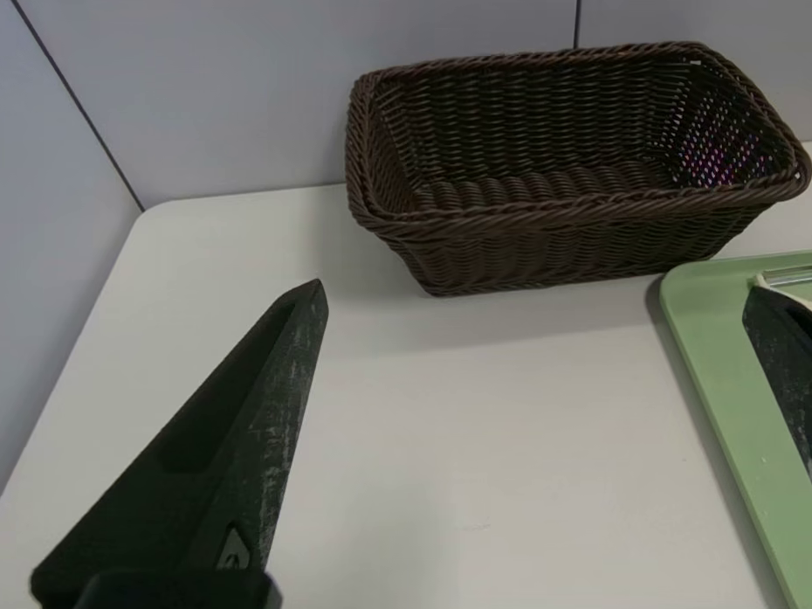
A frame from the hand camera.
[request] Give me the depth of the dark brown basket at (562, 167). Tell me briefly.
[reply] The depth of the dark brown basket at (562, 167) is 51.3 centimetres.
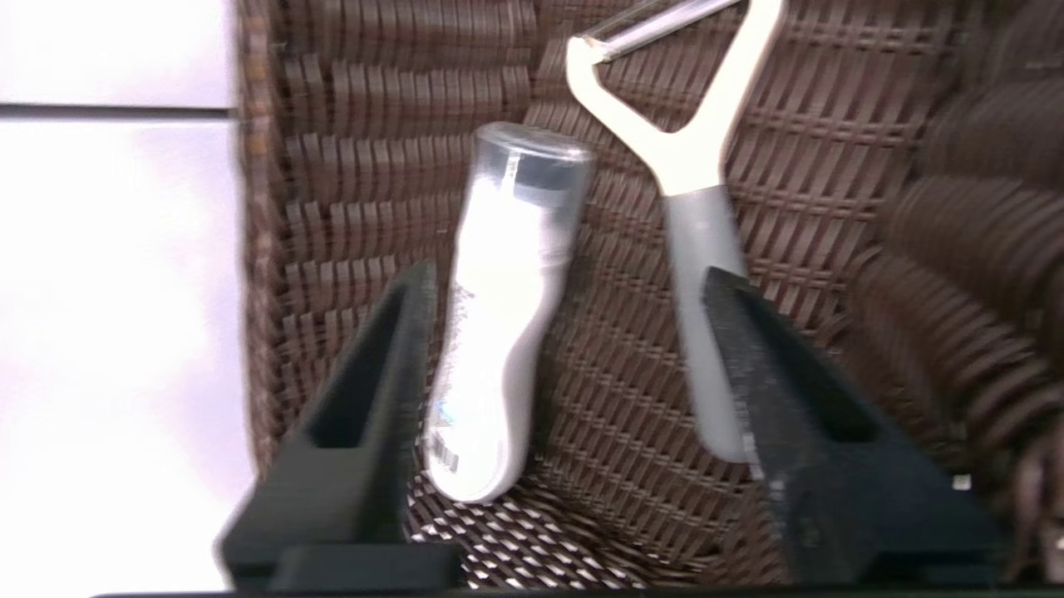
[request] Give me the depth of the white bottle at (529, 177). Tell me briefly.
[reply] The depth of the white bottle at (529, 177) is 16.8 centimetres.
